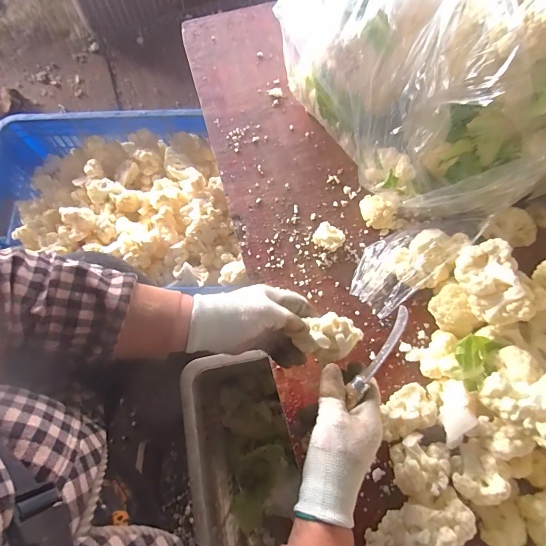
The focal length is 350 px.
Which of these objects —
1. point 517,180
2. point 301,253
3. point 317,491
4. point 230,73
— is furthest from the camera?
point 230,73

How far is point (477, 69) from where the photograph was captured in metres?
0.329

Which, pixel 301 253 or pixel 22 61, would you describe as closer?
pixel 301 253

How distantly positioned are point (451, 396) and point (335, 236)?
0.235 m

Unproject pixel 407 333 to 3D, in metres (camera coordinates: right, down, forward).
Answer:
(0.174, 0.078, 0.457)

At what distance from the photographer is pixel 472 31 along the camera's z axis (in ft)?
1.109

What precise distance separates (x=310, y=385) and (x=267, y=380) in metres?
0.339

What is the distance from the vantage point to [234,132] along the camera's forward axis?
56.1cm

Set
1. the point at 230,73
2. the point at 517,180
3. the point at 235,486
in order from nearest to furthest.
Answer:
the point at 517,180 < the point at 230,73 < the point at 235,486

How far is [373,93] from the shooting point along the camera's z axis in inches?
16.26

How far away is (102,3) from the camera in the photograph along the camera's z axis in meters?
1.071

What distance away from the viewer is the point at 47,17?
3.774 ft

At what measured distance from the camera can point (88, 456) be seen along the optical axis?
0.894 feet

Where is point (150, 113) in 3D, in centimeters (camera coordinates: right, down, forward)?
(-22.7, -29.5, 65.8)

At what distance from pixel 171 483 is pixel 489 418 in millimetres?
631

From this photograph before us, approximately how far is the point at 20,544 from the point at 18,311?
17.0 centimetres

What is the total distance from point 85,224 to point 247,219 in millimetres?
307

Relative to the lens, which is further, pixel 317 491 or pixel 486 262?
pixel 486 262

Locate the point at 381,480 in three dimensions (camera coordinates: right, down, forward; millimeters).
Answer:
(124, 237, 405)

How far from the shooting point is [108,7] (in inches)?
42.54

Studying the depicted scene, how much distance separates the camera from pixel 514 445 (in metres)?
0.342

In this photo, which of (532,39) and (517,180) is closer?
(532,39)

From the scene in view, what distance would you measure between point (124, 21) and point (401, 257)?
120.4 centimetres
